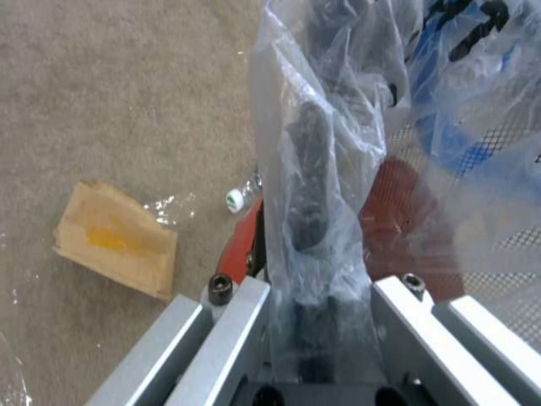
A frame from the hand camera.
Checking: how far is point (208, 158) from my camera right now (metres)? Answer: 0.578 m.
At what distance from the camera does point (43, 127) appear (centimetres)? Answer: The depth is 45.5 cm.
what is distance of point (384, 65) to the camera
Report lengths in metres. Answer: I'd say 0.106 m.
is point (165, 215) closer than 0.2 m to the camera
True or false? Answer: False.
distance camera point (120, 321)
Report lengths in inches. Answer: Maybe 15.7 in.
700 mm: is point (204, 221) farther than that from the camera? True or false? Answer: False.
